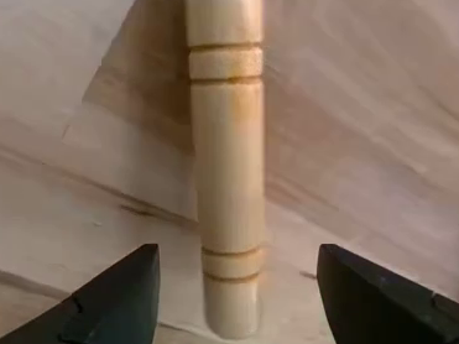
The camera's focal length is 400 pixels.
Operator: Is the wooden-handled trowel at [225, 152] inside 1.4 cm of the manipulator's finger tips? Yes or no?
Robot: no
